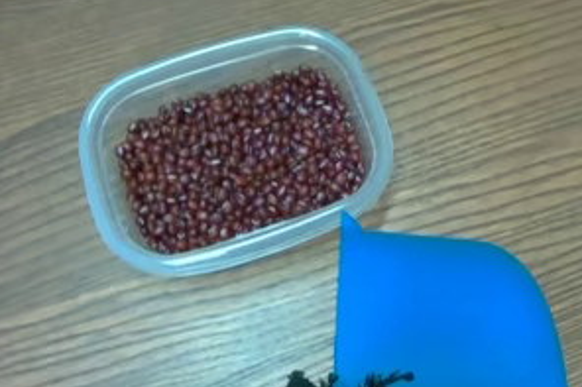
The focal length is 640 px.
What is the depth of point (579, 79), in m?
0.444
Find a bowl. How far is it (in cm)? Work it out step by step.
Location: (240, 59)
Opposite edges: (89, 199), (380, 103)
Apparent size = sqrt((380 - 89)**2 + (199 - 103)**2) = 306 px
Real size ~ 16.1 cm
Depth = focal length * real size / apparent size = 640 * 16.1 / 306 = 33.7 cm
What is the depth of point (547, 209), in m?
0.416
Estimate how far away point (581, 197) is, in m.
0.419
